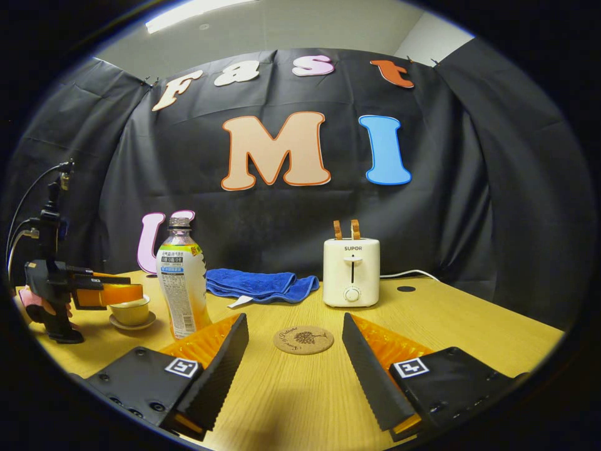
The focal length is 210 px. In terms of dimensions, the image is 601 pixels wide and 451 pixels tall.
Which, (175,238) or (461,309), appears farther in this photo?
(461,309)

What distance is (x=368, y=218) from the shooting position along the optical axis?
0.767 meters

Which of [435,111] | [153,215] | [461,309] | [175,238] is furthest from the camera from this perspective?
[153,215]

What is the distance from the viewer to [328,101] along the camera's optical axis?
0.740 metres

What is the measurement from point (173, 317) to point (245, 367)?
5.16 inches

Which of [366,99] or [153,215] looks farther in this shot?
[153,215]

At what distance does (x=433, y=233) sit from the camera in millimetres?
730

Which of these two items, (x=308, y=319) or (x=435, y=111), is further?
(x=435, y=111)

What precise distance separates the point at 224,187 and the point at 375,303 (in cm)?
71.3

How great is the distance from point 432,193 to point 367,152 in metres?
0.346

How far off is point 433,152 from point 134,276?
1488mm

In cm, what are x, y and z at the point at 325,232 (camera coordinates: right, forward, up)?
(10.0, 78.1, -2.9)

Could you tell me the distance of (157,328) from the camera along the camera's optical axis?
0.916 ft

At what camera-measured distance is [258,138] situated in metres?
0.735

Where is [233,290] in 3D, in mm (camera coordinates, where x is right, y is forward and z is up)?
(-203, 555, -224)

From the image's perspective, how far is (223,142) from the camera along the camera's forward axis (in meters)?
0.774

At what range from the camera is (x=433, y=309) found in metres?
0.379

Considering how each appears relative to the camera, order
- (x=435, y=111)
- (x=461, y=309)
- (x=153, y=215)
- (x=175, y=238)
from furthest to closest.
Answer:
(x=153, y=215), (x=435, y=111), (x=461, y=309), (x=175, y=238)

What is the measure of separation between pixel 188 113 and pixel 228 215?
0.710 m

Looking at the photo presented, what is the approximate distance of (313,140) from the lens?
2.443 ft

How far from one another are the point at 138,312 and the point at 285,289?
1.335ft

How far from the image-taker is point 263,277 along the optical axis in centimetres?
64.6

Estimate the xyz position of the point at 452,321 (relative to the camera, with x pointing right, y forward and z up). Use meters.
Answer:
(0.335, 0.299, -0.235)
